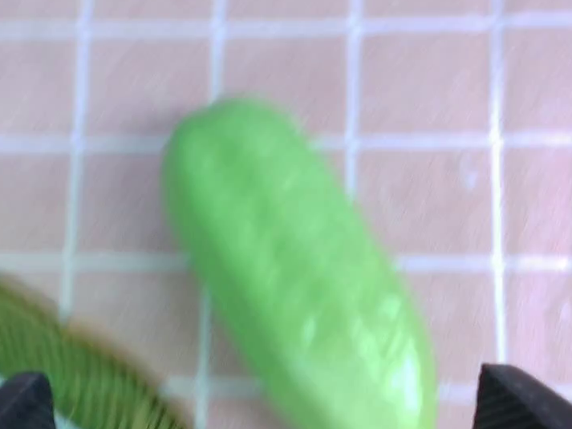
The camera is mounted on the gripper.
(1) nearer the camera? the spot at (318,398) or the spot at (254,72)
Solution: The spot at (318,398)
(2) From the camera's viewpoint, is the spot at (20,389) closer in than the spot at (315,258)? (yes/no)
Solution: Yes
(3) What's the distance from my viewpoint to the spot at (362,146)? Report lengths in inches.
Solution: About 9.9 inches
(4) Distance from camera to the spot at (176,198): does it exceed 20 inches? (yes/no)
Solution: No
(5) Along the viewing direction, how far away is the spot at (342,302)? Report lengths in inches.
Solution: About 8.5 inches
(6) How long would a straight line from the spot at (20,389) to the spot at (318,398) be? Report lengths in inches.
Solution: About 4.7 inches
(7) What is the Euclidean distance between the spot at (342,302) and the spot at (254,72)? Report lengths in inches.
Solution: About 3.5 inches
